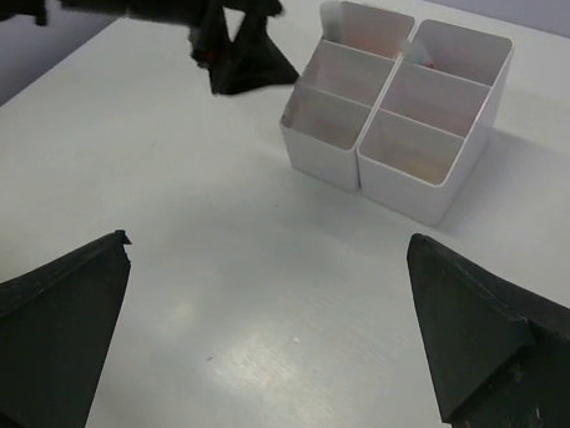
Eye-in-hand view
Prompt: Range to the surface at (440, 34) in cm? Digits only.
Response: 48.4

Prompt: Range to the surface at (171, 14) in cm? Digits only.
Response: 37.0

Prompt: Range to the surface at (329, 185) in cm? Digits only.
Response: 55.6

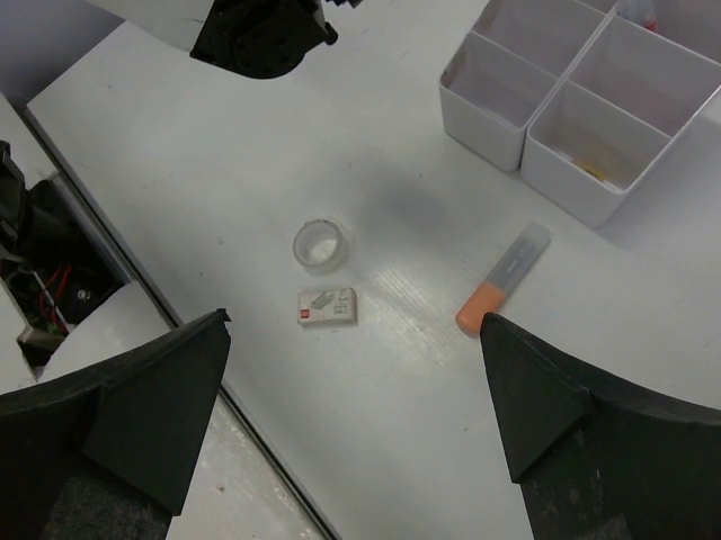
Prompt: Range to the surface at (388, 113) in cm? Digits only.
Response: 48.3

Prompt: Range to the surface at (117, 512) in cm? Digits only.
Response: 8.6

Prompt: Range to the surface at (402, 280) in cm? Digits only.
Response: 42.0

